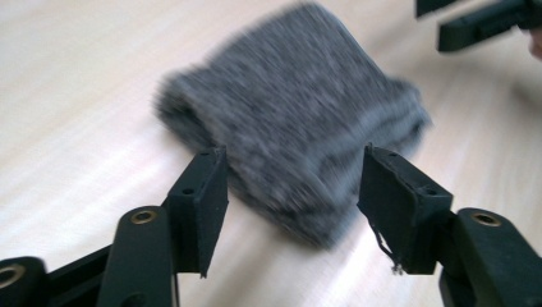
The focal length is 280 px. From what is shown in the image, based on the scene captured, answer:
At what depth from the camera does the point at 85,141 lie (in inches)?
6.42

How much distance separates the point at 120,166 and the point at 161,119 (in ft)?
0.120

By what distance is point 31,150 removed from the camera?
15.5 cm

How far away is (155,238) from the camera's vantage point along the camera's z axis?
0.201 ft

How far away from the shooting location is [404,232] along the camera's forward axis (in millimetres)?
76

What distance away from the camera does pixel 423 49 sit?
27.4 cm

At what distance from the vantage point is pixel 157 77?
0.196 m

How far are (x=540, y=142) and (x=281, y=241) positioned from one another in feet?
0.814

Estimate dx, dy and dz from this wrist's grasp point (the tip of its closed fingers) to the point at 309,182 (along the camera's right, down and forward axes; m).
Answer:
(0.011, 0.008, 0.035)

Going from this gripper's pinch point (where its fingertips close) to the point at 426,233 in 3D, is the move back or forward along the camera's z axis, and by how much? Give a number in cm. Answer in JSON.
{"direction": "back", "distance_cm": 4.1}

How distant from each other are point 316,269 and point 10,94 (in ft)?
0.690

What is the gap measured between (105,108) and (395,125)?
0.191 meters

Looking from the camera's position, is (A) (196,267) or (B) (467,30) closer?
(A) (196,267)

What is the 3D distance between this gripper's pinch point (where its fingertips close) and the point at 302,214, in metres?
0.044

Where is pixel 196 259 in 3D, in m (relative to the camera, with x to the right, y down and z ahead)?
(-0.021, 0.029, 0.076)

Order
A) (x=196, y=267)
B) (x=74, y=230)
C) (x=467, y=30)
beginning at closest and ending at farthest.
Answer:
(x=196, y=267), (x=74, y=230), (x=467, y=30)

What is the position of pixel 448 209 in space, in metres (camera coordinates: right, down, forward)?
(0.045, 0.014, 0.070)

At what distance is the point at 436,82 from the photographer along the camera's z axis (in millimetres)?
252

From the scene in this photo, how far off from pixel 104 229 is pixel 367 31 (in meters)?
0.273

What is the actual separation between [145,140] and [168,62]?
68 mm

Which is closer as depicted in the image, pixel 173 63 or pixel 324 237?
pixel 324 237

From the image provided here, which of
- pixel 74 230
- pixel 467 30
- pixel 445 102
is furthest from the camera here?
pixel 445 102

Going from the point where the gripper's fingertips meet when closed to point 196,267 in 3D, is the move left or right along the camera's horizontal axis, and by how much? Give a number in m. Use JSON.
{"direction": "left", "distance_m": 0.030}

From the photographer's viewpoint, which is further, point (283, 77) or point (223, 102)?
point (283, 77)

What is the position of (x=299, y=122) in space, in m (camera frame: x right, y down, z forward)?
(0.017, -0.019, 0.169)

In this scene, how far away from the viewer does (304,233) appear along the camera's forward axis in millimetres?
152

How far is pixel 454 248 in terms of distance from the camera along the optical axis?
0.215 ft
